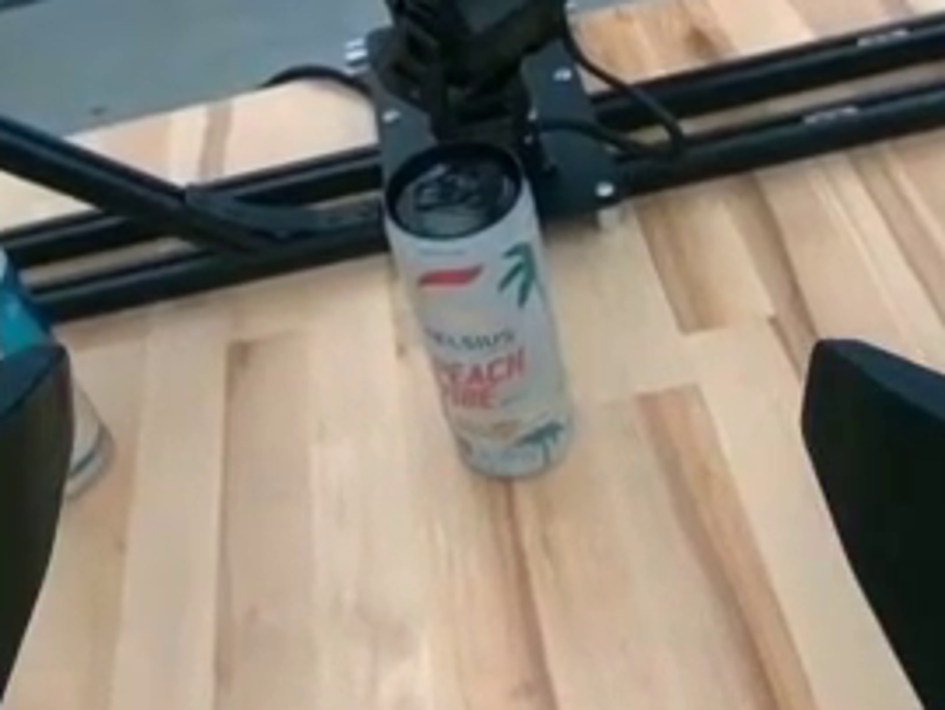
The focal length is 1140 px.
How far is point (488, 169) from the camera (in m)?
0.431
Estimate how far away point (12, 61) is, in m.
2.626
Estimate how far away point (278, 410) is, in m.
0.573
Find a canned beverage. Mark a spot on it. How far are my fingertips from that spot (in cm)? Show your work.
Where the fingertips would meet: at (451, 382), depth ~ 10.9 cm
Canned beverage: at (460, 197), depth ~ 42.6 cm
Forward = object depth - fingertip depth = 42.6 - 10.9 = 31.7 cm
Right of the fingertips ~ 3.4 cm
Down from the fingertips ~ -1.5 cm
Distance = sqrt(forward**2 + right**2 + down**2) = sqrt(31.7**2 + 3.4**2 + (-1.5)**2) = 31.9 cm
